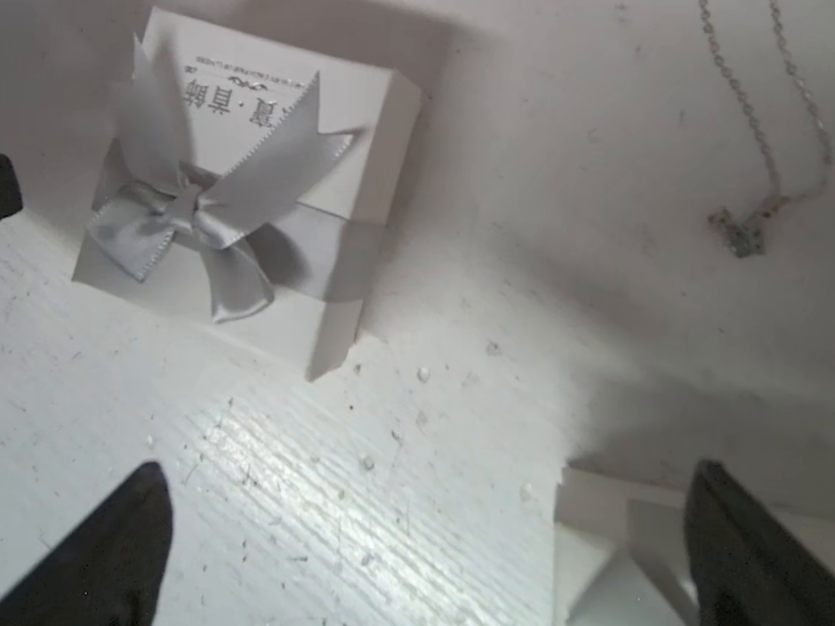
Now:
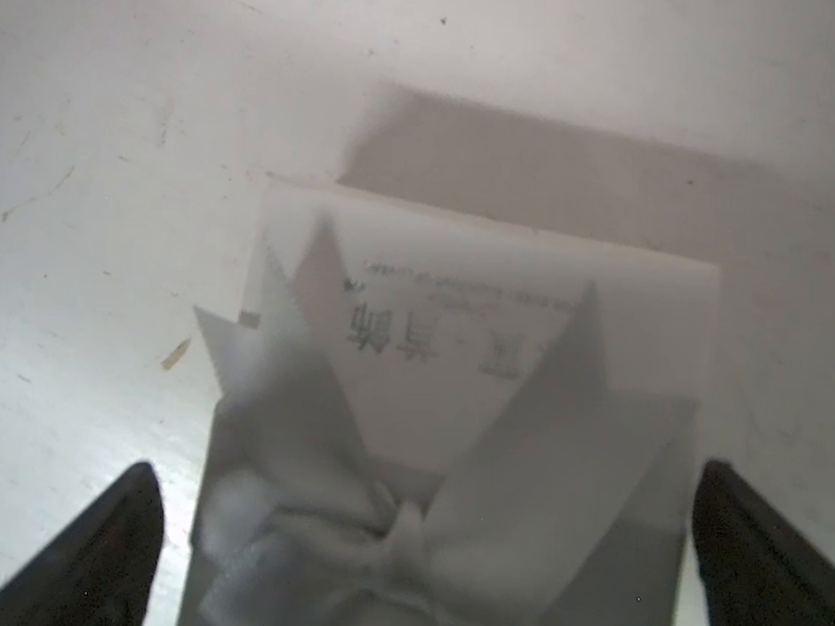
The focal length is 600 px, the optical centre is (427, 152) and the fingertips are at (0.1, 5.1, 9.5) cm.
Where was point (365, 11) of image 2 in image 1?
out of view
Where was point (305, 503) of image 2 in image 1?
[141, 178]
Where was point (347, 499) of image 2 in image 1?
[163, 178]
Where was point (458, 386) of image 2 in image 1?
[238, 129]
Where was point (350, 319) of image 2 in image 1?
[186, 88]
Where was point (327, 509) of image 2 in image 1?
[151, 182]
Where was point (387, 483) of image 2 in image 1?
[188, 174]
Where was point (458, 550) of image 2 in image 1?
[214, 210]
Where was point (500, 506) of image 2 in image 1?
[243, 191]
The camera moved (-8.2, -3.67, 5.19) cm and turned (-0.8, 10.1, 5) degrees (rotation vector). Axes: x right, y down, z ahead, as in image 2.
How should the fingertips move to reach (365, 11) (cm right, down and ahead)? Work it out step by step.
Same point in image 1: out of view, so can't triangulate
Estimated depth: about 13.6 cm
Right of the camera: about -1.4 cm
Down from the camera: about -3.0 cm
From the fingertips = (right, down, depth) - fingertips = (-1.4, -3.0, 13.6) - (0.1, 5.1, 9.5) = (-1.5, -8.1, 4.1) cm
If I closed now, would that point be between the fingertips? no
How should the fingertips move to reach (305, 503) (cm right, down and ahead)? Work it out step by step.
Same point in image 1: (141, 178)
Lens distortion: small
Corrected for the turn = (141, 178) rotated by (0.8, -10.1, -5) degrees = (2, 204)
Parallax in x = 2 - 305 = -303 px
Pixels from centre = 2 - 427 = -425 px
Depth = (focal length * move right - pixels from centre * move ahead) / parallax = (600 * (-8.2) - (-425) * 5.19) / (-303) = (-4920 - (-2205.75)) / (-303) = -2714.25 / (-303) = 9.0 cm
Right of the camera: about -1.8 cm
Down from the camera: about 4.9 cm
From the fingertips = (right, down, depth) - fingertips = (-1.8, 4.9, 9.0) - (0.1, 5.1, 9.5) = (-1.9, -0.2, -0.5) cm
If I closed now, would that point be between the fingertips? yes
